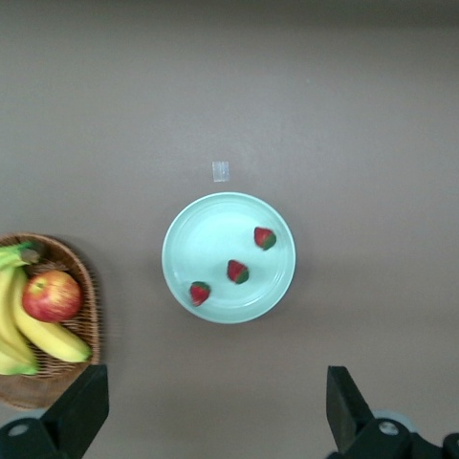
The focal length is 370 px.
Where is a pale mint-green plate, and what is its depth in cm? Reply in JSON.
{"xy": [210, 233], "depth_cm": 56.7}
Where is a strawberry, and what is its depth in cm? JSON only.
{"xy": [199, 289], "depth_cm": 54.9}
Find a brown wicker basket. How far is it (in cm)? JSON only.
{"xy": [19, 391], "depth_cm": 57.7}
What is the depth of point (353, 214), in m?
0.567
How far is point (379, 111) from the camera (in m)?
0.551
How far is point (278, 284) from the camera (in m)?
0.562
